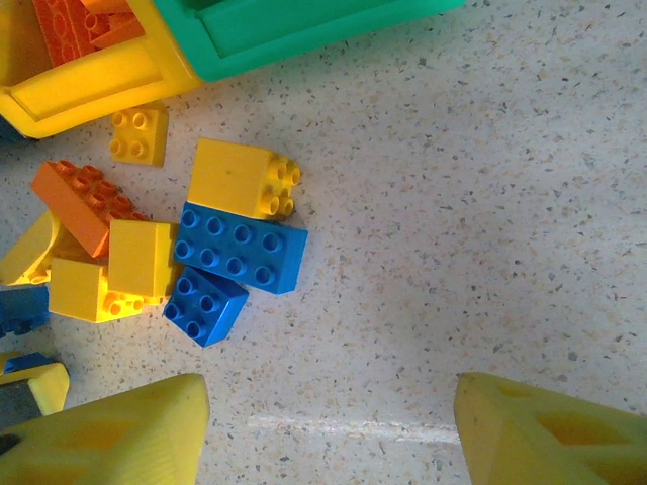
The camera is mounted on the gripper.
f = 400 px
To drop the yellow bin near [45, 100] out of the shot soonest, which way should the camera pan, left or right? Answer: right
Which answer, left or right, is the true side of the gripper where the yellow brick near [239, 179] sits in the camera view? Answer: left
